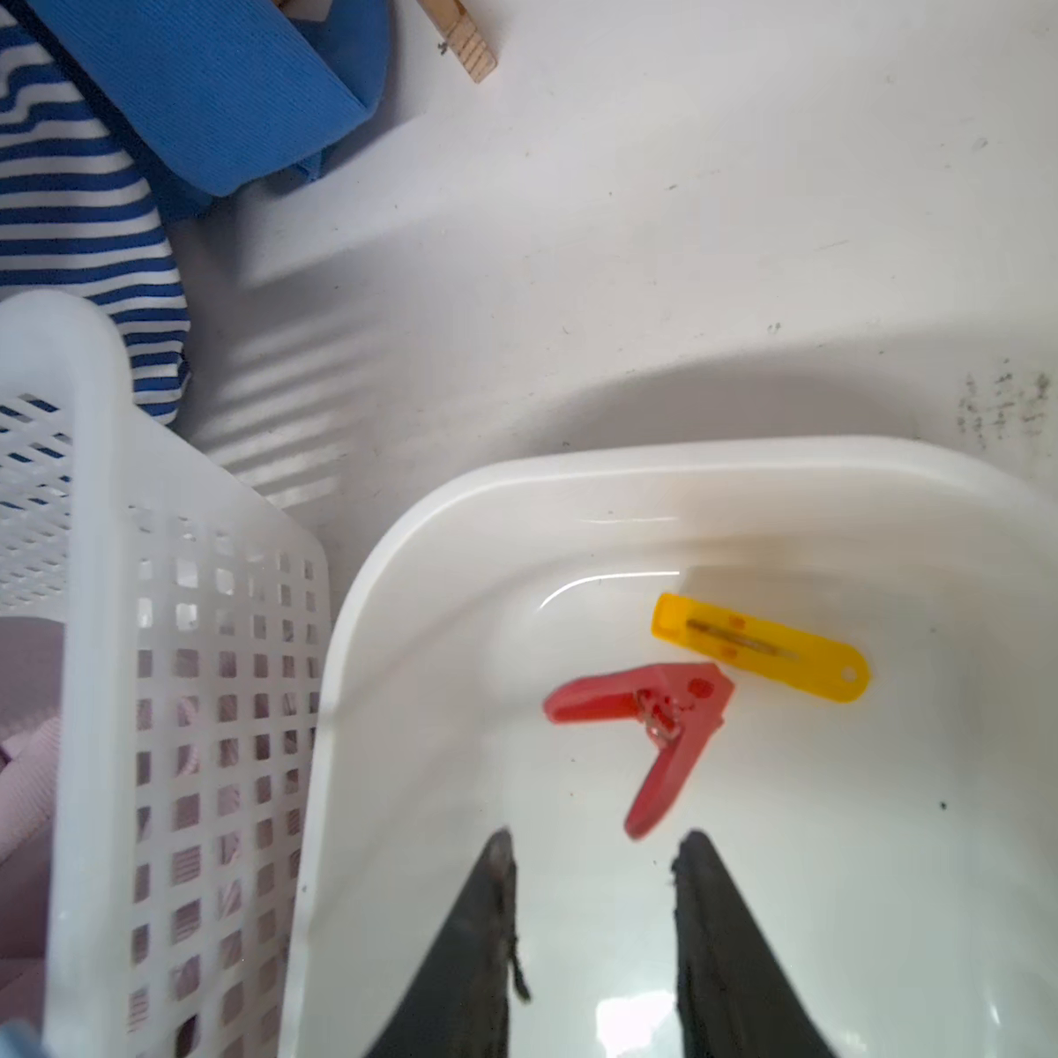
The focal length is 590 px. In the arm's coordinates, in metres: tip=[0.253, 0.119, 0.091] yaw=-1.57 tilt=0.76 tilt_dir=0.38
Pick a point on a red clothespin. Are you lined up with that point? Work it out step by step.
Red clothespin: at (657, 706)
Spot straight below the gripper: (687, 782)
Gap right in the picture ≈ -0.008 m
Gap up in the picture ≈ 0.019 m
Picture right, in the arm's axes = (cos(yaw), sin(yaw)) = (cos(-1.57), sin(-1.57)) = (0.001, -1.000)
Picture up, in the arm's axes = (-sin(yaw), cos(yaw)) = (1.000, 0.001)
Move = gap right × picture right + gap up × picture up = -0.008 × (0.001, -1.000) + 0.019 × (1.000, 0.001) = (0.019, 0.008) m
Goal = tip + move = (0.253, 0.119) + (0.019, 0.008) = (0.272, 0.127) m
Length of the move = √(0.019² + 0.008²) = 0.021 m
Lined up (within 0.02 m)? 0.021 ≥ 0.02, so no
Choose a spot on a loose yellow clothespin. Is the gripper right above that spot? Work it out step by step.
Loose yellow clothespin: at (757, 646)
Spot straight below the gripper: (687, 782)
Gap right in the picture ≈ 0.021 m
Gap up in the picture ≈ 0.034 m
Picture right, in the arm's axes = (cos(yaw), sin(yaw)) = (cos(-1.57), sin(-1.57)) = (0.001, -1.000)
Picture up, in the arm's axes = (-sin(yaw), cos(yaw)) = (1.000, 0.001)
Move = gap right × picture right + gap up × picture up = 0.021 × (0.001, -1.000) + 0.034 × (1.000, 0.001) = (0.034, -0.021) m
Goal = tip + move = (0.253, 0.119) + (0.034, -0.021) = (0.287, 0.098) m
Length of the move = √(0.034² + (-0.021)²) = 0.040 m
Lined up (within 0.02 m)? 0.040 ≥ 0.02, so no
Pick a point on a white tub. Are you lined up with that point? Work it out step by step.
White tub: at (383, 587)
Spot straight below the gripper: (687, 782)
Gap right in the picture ≈ -0.060 m
Gap up in the picture ≈ 0.045 m
Picture right, in the arm's axes = (cos(yaw), sin(yaw)) = (cos(-1.57), sin(-1.57)) = (0.001, -1.000)
Picture up, in the arm's axes = (-sin(yaw), cos(yaw)) = (1.000, 0.001)
Move = gap right × picture right + gap up × picture up = -0.060 × (0.001, -1.000) + 0.045 × (1.000, 0.001) = (0.045, 0.060) m
Goal = tip + move = (0.253, 0.119) + (0.045, 0.060) = (0.298, 0.179) m
Length of the move = √(0.045² + 0.060²) = 0.075 m
Lined up (within 0.02 m)? 0.075 ≥ 0.02, so no
